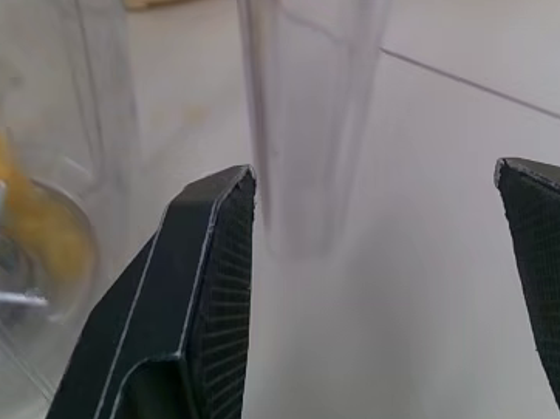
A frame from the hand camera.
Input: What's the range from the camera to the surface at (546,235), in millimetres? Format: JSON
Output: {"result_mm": 81}
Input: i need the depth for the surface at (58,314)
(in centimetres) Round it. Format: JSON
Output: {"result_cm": 19}
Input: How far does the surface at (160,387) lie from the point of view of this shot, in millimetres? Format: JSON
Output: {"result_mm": 63}
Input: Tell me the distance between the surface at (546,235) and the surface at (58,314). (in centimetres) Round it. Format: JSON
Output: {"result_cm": 15}
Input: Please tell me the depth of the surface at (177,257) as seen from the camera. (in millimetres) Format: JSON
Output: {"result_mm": 71}
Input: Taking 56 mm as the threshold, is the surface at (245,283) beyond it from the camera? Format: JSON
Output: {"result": true}
